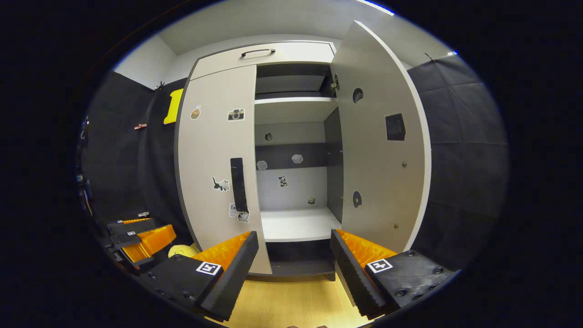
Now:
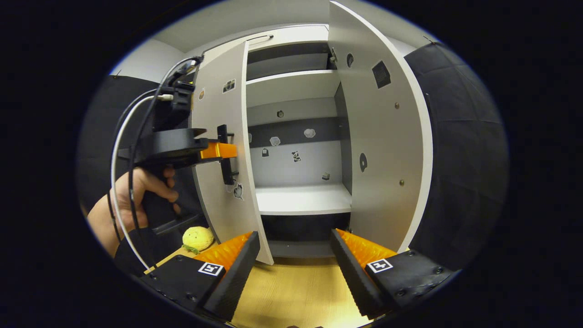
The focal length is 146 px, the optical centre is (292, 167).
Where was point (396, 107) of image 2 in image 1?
[403, 166]
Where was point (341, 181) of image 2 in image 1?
[326, 206]
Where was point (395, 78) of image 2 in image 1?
[410, 138]
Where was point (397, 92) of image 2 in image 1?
[408, 150]
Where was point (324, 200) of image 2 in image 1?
[311, 226]
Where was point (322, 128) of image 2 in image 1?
[310, 154]
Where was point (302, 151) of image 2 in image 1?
[289, 176]
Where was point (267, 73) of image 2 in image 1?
[260, 90]
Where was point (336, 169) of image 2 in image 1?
[322, 194]
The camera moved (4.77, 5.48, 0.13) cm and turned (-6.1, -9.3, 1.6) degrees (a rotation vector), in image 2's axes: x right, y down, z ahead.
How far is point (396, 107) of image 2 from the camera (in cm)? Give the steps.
Match in image 1: (403, 166)
Lens distortion: too large to triangulate
Estimated depth ≈ 12.1 cm
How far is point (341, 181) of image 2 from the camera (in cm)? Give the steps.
Match in image 1: (326, 206)
Lens distortion: too large to triangulate
Estimated depth ≈ 65.0 cm
